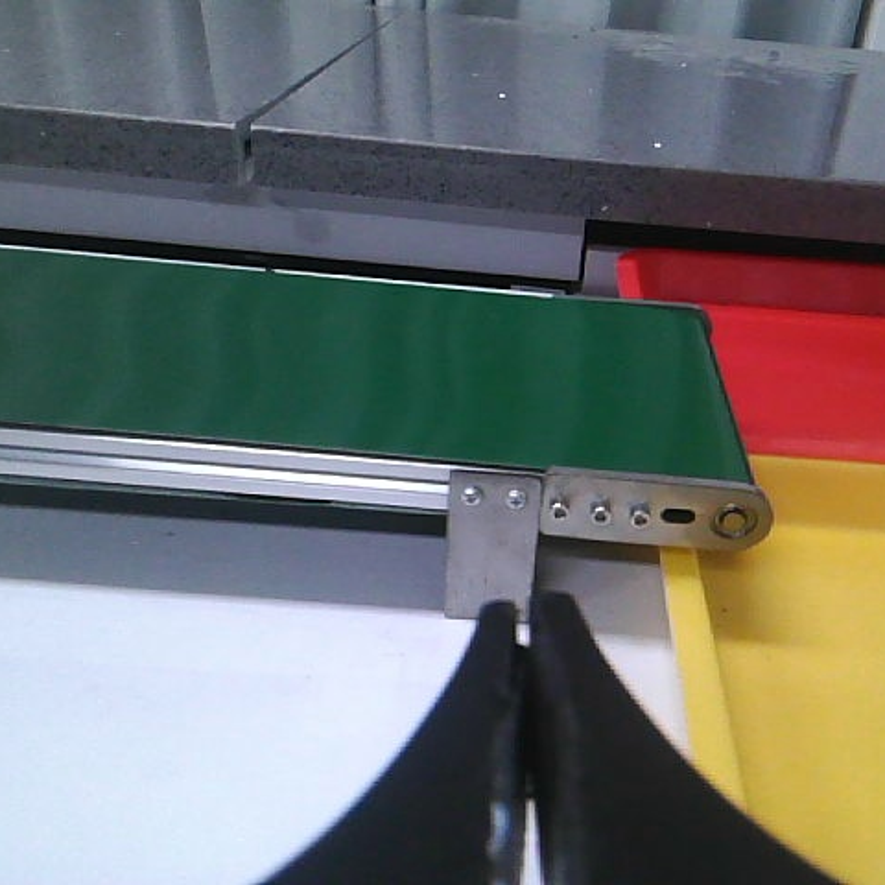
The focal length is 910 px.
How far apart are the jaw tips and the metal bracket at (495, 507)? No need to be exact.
21 cm
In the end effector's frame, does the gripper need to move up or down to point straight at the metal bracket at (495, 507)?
down
